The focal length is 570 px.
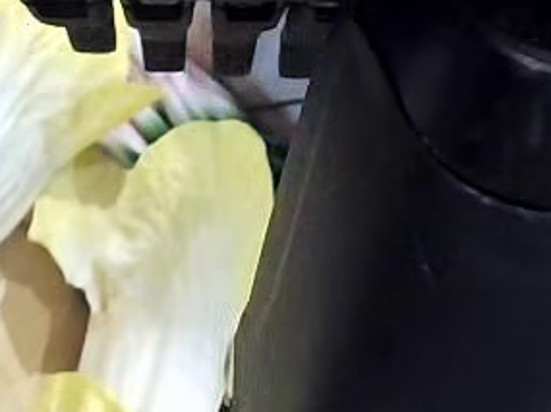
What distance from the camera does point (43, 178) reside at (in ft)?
0.86

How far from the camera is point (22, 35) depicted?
0.27m

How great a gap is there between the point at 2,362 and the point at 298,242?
231 mm

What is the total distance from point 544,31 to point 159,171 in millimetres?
264

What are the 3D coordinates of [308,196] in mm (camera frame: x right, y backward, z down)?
(3, -58, -1)

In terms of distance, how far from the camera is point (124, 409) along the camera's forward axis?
24.8cm

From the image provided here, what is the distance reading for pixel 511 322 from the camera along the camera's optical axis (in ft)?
0.16

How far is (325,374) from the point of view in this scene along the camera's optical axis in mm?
55

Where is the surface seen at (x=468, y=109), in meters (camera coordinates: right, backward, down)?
(0.014, -0.042, -0.007)

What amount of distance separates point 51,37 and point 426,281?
0.906ft

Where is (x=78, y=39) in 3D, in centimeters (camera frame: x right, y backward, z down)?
(-4.4, -12.3, -3.7)

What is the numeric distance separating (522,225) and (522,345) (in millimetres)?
11

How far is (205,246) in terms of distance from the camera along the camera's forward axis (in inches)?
11.54

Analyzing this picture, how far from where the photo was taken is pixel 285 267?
0.208 feet

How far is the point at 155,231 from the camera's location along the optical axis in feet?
0.95

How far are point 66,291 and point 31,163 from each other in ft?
0.22

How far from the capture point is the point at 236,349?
9.1 cm
